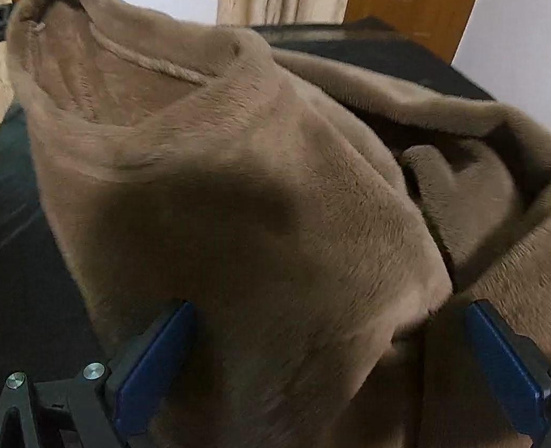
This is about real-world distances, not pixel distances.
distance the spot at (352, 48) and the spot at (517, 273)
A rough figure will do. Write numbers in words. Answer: Four hundred twenty-one millimetres.
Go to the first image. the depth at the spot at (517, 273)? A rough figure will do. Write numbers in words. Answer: Eighty-nine millimetres.
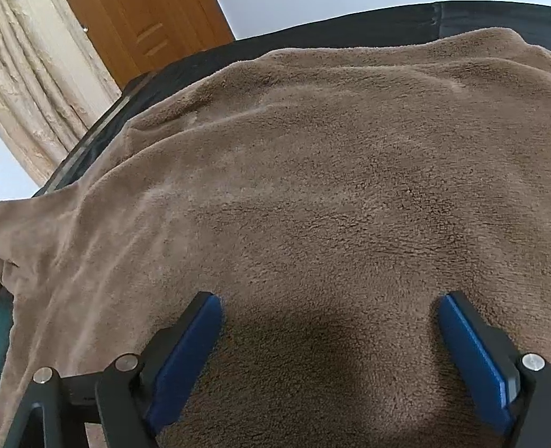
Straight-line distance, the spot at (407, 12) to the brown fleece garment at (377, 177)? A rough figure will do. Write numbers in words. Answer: Two hundred seventy-four millimetres.
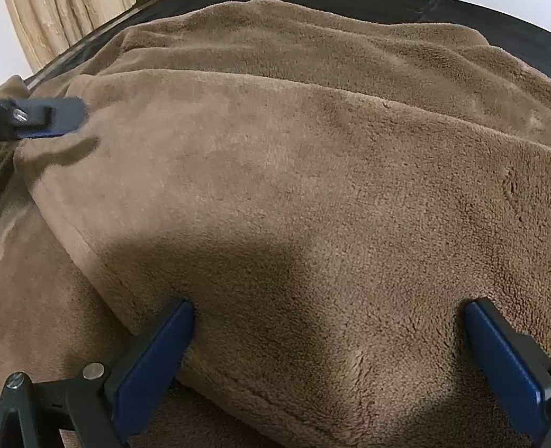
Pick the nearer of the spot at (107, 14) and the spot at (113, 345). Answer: The spot at (113, 345).
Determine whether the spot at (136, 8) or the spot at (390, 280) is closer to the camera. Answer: The spot at (390, 280).
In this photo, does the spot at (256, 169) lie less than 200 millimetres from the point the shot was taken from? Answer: Yes.
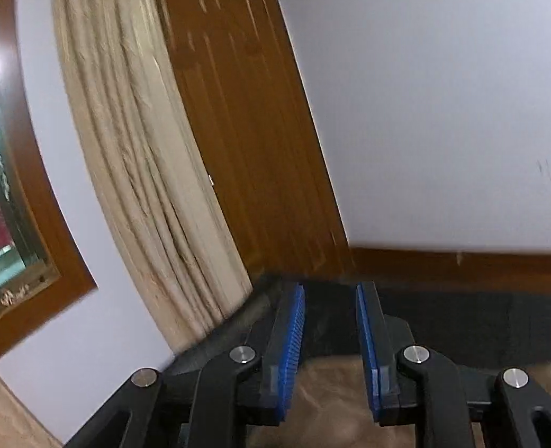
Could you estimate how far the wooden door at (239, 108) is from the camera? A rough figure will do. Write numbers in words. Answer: One thousand four hundred ninety-nine millimetres.
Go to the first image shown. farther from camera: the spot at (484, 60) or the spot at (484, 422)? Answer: The spot at (484, 60).
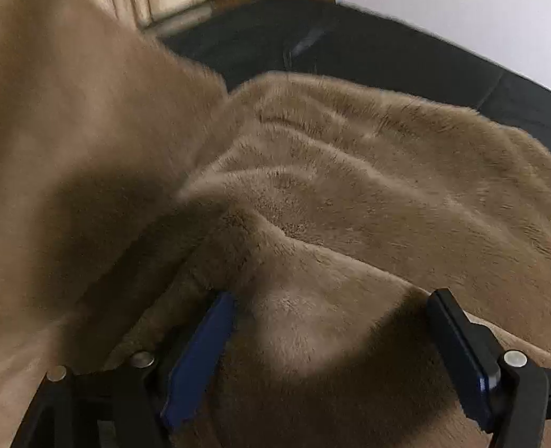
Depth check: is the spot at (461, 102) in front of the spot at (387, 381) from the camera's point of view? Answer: No.
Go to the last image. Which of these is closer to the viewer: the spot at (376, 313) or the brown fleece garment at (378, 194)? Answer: The spot at (376, 313).
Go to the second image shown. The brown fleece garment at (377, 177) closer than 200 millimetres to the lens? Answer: Yes.
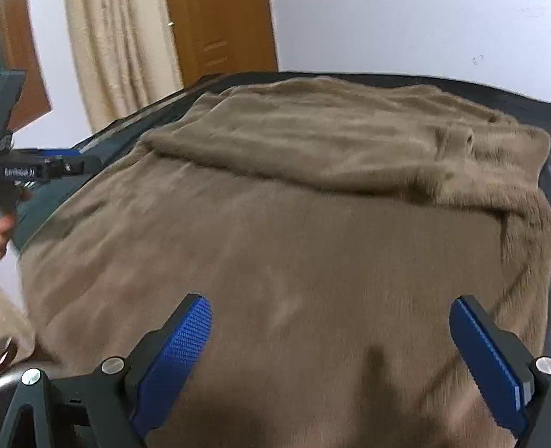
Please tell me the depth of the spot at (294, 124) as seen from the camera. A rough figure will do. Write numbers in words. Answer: Three hundred sixty-three millimetres.
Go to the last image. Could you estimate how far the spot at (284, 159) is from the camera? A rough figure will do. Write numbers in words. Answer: Three hundred nine millimetres.
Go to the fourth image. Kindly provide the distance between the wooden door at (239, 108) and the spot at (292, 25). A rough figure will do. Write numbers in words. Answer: Five hundred eighty-three millimetres.
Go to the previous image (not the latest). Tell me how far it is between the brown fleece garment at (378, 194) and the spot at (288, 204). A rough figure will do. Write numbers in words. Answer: Forty-two millimetres.
